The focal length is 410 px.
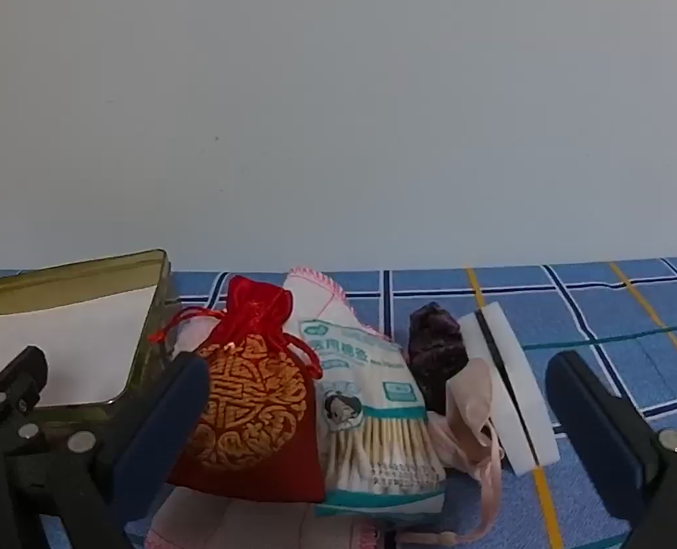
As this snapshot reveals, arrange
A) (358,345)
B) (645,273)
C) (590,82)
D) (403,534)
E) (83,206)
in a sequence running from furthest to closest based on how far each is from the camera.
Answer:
(83,206)
(645,273)
(590,82)
(358,345)
(403,534)

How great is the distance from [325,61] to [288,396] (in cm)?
25.0

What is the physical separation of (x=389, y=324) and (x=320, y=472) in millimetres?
164

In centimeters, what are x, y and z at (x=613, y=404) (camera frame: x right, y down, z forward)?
(5.9, 3.1, 7.1)

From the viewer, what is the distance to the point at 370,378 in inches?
7.84

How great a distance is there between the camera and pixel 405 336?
0.285 m

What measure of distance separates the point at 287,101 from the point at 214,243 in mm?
151

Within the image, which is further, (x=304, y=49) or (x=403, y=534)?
(x=304, y=49)

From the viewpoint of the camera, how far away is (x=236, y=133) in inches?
12.65

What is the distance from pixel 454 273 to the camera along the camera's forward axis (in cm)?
35.4

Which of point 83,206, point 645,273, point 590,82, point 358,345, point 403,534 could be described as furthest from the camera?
point 83,206

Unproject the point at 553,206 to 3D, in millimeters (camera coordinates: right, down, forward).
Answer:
(194, -59, 325)

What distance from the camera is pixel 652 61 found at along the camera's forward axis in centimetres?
24.1

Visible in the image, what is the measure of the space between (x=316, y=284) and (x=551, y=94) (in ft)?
0.801

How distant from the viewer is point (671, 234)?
32.2 cm

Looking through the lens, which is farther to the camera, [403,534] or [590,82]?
[590,82]

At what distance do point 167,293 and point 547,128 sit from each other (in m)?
0.340

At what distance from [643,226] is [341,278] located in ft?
1.022

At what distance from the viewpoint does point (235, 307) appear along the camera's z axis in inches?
7.92

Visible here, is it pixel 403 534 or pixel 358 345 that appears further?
pixel 358 345

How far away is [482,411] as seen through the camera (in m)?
0.164

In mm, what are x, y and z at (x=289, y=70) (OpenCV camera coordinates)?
(-42, -161, 291)

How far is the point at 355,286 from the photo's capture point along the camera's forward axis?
349 millimetres
